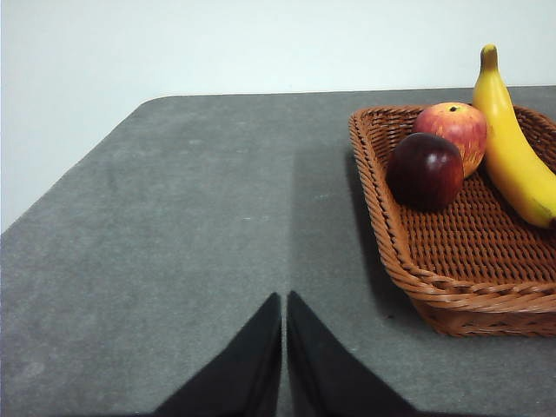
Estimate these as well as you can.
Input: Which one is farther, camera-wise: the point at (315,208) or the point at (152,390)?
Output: The point at (315,208).
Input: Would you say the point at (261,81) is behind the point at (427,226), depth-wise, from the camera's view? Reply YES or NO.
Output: YES.
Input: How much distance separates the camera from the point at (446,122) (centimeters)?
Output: 36.6 cm.
